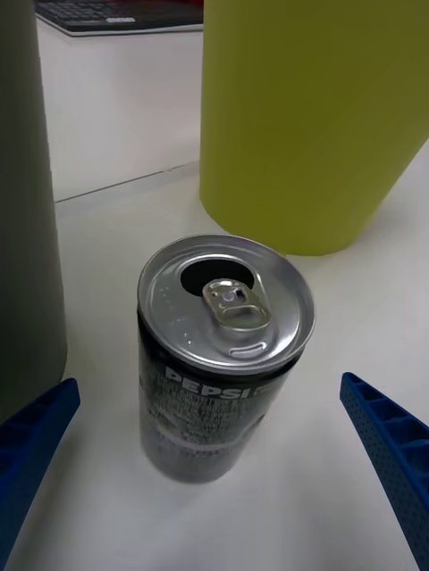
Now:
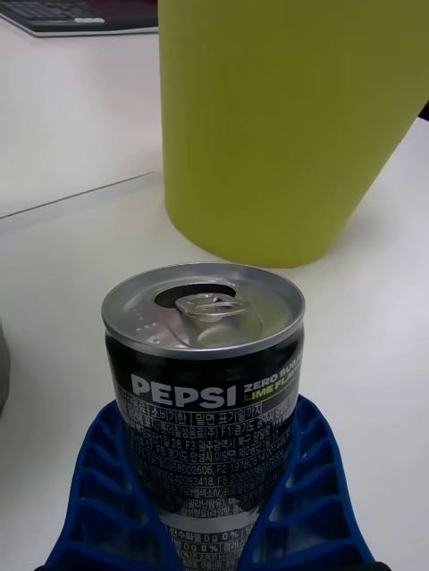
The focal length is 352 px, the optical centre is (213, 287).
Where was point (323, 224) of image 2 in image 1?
[351, 213]
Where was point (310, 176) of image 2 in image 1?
[342, 167]
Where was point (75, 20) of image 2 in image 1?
[107, 19]
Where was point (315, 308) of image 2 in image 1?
[342, 293]
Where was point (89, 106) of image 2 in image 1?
[124, 102]
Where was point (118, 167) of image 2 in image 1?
[154, 159]
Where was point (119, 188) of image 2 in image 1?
[155, 179]
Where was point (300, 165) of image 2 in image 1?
[333, 156]
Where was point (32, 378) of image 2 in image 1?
[86, 346]
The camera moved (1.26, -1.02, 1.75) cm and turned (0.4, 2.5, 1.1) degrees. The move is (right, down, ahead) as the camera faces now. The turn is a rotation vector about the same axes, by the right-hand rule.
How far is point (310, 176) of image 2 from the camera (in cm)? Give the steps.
Same point in image 1: (342, 167)
Lens distortion: small
Without the rotation = (342, 167) rotated by (-0.4, -2.5, -1.1) degrees = (322, 169)
Parallax in x = 322 - 310 = 12 px
Pixels from centre = 322 - 213 = 109 px
Depth = (focal length · move right - pixels from centre · move ahead) / parallax = (352 · 1.26 - 109 · 1.75) / 12 = (443.52 - 190.75) / 12 = 252.77 / 12 = 21.1 cm
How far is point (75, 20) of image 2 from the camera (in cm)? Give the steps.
Same point in image 1: (107, 19)
Lens distortion: too large to triangulate
Depth ≈ 60.3 cm
